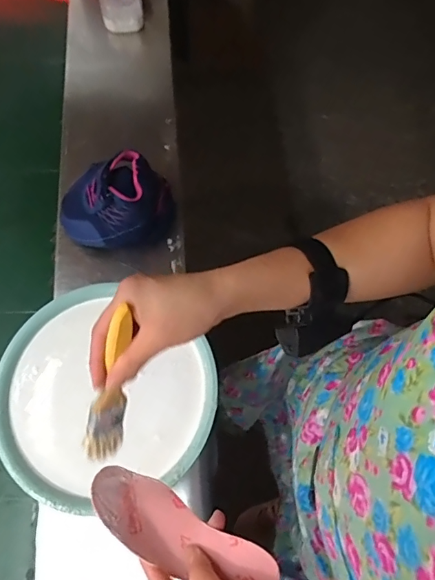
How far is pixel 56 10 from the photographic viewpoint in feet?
3.053

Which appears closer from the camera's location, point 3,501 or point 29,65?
point 3,501

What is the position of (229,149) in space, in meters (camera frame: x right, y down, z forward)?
(0.044, -0.518, 1.630)

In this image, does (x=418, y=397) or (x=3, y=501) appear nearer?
(x=418, y=397)

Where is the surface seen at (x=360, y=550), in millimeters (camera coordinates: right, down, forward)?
(94, 172, 302)

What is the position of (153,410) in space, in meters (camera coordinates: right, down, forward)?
(-0.091, 0.171, 0.638)

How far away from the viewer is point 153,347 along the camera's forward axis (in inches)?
14.44

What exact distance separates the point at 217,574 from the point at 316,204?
1516 mm

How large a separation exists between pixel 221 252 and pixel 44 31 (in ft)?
3.336

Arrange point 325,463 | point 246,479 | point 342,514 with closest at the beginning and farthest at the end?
point 342,514
point 325,463
point 246,479

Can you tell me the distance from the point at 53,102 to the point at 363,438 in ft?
2.967

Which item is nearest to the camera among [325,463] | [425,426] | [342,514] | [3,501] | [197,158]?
[425,426]

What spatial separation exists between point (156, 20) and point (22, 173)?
1.586 ft

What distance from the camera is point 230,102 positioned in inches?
64.17

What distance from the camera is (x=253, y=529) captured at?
1.257m

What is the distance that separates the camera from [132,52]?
1.028 meters

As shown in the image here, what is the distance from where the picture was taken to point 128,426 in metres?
0.625

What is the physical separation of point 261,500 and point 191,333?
1.069 m

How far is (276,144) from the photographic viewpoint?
1.621m

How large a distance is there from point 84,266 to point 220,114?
1066 millimetres

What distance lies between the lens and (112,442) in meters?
0.407

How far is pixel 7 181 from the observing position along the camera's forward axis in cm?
91.4
